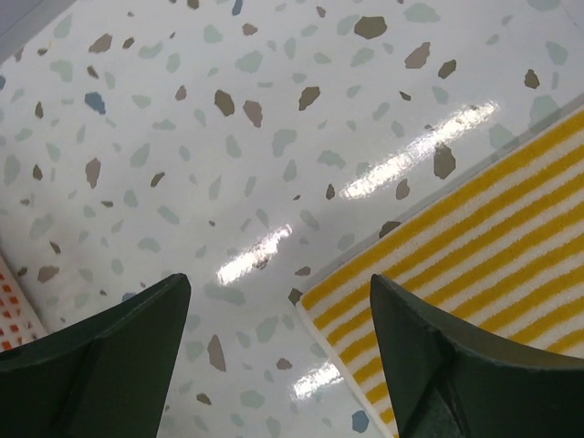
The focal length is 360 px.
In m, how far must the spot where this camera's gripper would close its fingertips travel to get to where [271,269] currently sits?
0.106

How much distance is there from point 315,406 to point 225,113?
219 millimetres

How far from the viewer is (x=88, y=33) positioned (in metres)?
0.269

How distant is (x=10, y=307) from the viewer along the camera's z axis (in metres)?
0.260

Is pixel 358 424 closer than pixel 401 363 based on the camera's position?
No

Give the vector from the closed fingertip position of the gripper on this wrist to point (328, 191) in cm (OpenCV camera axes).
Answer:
(2.9, -4.6, 9.8)

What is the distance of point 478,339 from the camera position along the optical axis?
0.259ft

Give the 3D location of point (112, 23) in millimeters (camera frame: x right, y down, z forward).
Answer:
(-140, -150, 266)

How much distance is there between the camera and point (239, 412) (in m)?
0.260

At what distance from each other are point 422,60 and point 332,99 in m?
0.064

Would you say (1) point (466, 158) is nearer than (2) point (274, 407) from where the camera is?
Yes

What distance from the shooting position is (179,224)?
0.861 feet

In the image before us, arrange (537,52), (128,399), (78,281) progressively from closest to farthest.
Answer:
(128,399)
(537,52)
(78,281)

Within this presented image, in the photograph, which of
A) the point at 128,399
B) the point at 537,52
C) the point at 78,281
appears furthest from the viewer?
the point at 78,281

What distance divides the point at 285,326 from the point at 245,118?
0.494 ft

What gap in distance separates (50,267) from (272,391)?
19.9 centimetres

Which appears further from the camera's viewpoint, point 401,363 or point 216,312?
point 216,312

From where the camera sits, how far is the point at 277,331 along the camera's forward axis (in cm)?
25.4

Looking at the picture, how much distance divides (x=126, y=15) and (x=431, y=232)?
0.273 meters

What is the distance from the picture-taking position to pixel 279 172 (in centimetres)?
25.0

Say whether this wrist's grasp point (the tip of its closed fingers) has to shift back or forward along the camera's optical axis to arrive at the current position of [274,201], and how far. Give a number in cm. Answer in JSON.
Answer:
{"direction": "forward", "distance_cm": 10.3}

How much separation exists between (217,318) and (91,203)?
132 mm

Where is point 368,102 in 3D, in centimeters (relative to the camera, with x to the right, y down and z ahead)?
(4.8, -8.1, 24.0)

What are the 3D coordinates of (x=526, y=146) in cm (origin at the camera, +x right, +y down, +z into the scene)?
(14.5, -4.8, 22.4)

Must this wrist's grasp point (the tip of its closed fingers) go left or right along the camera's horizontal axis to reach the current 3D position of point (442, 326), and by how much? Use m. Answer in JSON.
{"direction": "right", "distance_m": 0.044}

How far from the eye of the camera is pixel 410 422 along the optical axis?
9.8 centimetres

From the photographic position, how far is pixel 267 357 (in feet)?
0.838
